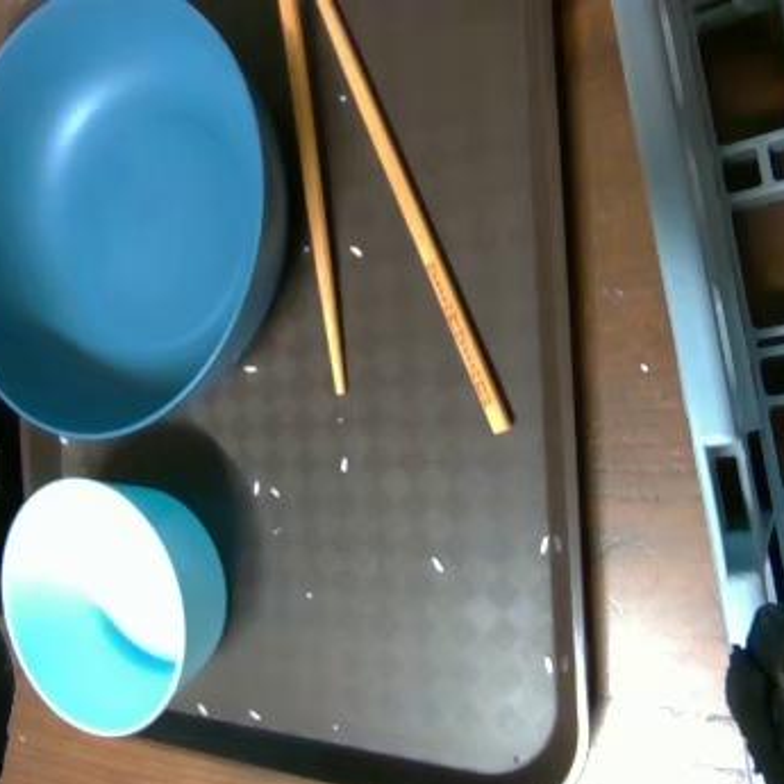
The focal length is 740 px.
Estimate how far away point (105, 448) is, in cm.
39.2
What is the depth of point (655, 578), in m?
0.27
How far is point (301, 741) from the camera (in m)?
0.34
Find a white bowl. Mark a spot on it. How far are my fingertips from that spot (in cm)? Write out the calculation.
Where the fingertips would meet: pixel (359, 676), depth ≈ 9.5 cm
White bowl: pixel (107, 614), depth ≈ 39.5 cm
Forward = object depth − fingertip depth = 39.5 − 9.5 = 30.0 cm
Right of the fingertips ≈ -13.6 cm
Down from the fingertips ≈ 7.7 cm
Total distance = √(forward² + right² + down²) = √(30.0² + (-13.6)² + 7.7²) = 33.8 cm
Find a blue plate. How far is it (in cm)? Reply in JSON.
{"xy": [107, 217], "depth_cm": 37.9}
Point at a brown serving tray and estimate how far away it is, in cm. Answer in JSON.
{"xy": [528, 571], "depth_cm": 28.6}
